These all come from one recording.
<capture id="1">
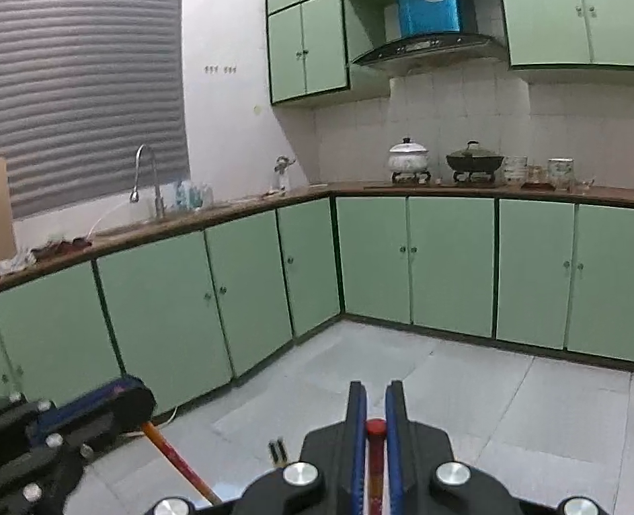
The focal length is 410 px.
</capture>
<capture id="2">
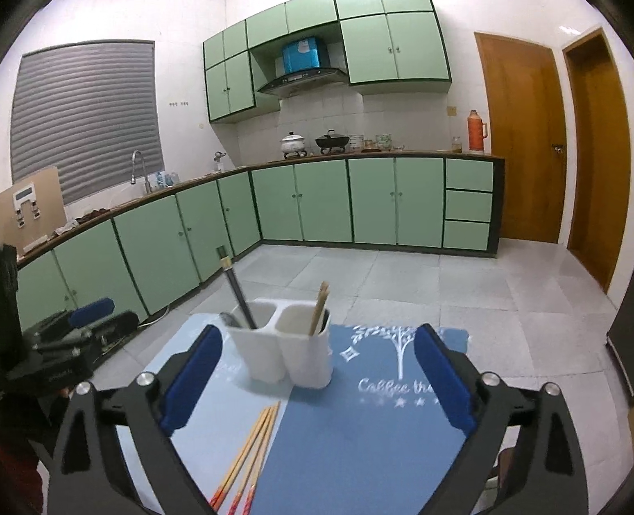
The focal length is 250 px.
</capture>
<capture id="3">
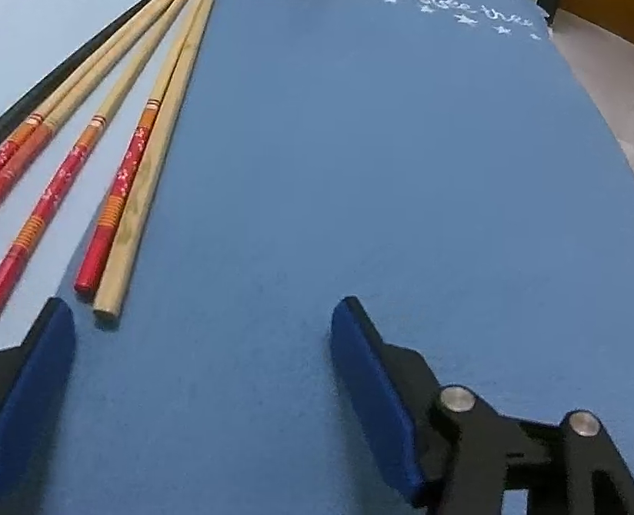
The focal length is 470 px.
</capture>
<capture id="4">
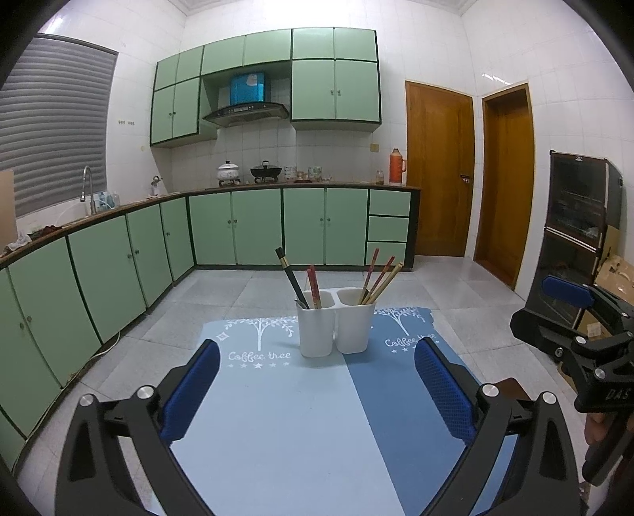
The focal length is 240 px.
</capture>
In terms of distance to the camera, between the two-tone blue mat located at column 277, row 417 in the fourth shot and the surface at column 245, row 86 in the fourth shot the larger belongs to the surface at column 245, row 86 in the fourth shot.
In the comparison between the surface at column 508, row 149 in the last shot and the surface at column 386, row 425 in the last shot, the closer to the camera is the surface at column 386, row 425 in the last shot.
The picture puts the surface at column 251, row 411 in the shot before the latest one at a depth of 0.11 m.
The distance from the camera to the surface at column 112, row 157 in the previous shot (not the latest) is 0.16 m.
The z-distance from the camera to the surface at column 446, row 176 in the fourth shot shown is 2.33 m.
